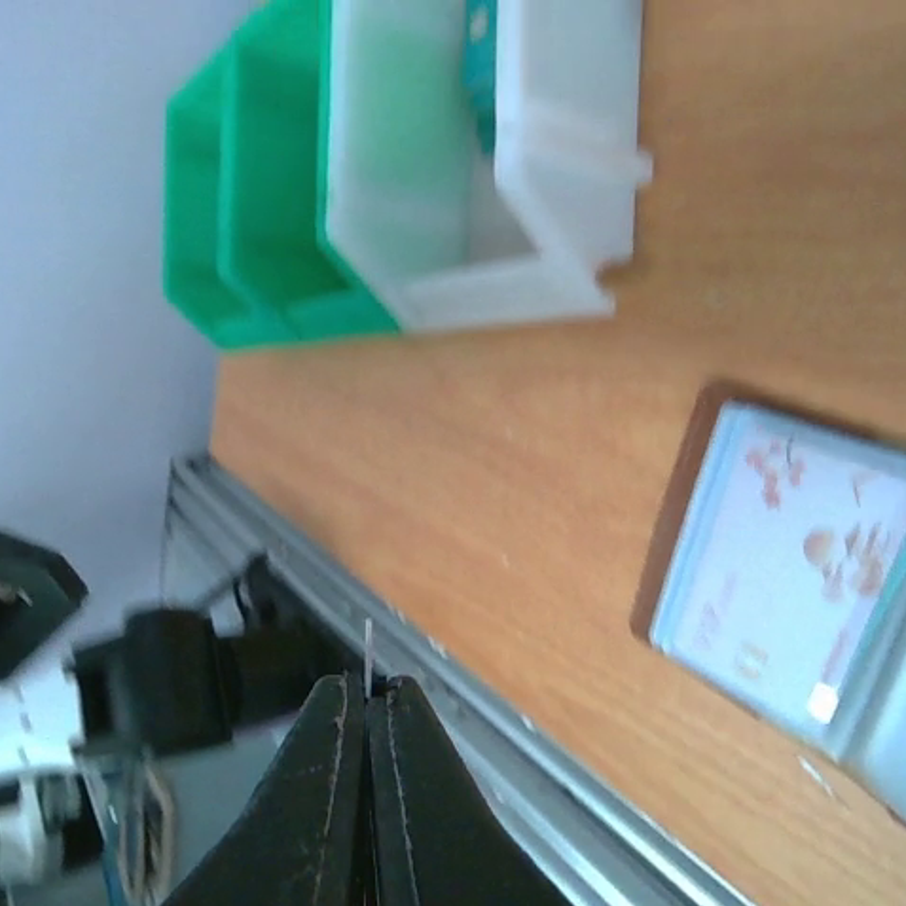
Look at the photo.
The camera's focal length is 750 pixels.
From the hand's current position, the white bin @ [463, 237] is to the right.
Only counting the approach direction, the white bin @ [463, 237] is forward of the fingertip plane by 0.311 metres.
